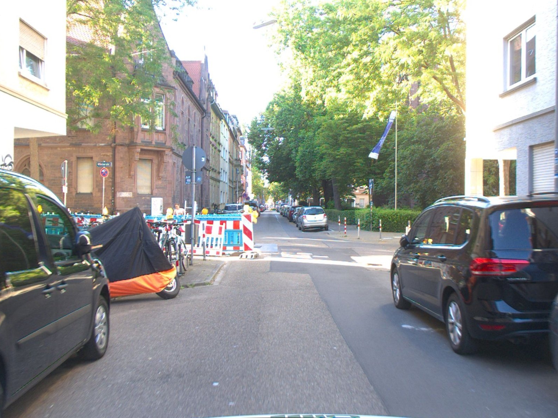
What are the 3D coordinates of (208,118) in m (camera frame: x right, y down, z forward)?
(-6.62, -8.18, 53.16)

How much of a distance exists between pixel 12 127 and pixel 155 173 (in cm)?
2039

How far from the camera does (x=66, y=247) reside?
4.94 m

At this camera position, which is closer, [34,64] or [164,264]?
[164,264]

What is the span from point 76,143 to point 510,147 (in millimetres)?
25673

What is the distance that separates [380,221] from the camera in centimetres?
3195

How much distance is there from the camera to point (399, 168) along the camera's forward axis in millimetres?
35237

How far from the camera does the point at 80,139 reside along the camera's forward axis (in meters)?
32.5

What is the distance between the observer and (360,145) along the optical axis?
141 feet

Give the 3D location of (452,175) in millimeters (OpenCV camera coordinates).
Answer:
(9880, -1807, 31944)

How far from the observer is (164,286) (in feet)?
30.6

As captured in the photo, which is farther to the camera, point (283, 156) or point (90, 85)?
point (283, 156)

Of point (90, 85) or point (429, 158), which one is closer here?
point (90, 85)

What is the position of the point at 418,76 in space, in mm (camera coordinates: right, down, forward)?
(4913, -4448, 19796)

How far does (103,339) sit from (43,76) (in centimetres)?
1208

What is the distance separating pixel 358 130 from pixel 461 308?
38.0 metres

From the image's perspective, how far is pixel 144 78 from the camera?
89.6ft

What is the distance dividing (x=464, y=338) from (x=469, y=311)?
0.35 meters

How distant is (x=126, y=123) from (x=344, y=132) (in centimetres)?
1847

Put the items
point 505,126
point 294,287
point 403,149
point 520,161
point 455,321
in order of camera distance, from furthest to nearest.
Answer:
1. point 403,149
2. point 505,126
3. point 520,161
4. point 294,287
5. point 455,321

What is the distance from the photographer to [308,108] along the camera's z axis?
56.3 m

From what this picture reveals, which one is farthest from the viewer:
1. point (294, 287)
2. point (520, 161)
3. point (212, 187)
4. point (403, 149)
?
point (212, 187)

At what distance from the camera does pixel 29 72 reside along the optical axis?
1524 cm
